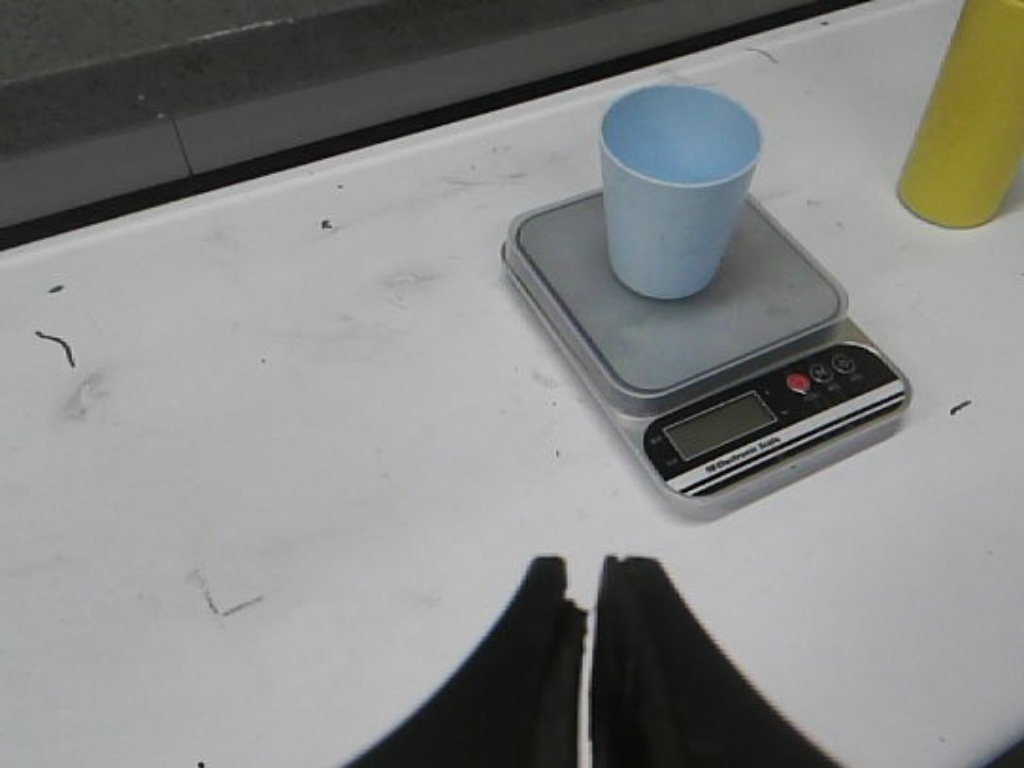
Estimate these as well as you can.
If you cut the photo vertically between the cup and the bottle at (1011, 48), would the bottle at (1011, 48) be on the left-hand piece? No.
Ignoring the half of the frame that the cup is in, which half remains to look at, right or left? Left.
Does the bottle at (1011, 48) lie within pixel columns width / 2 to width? Yes.
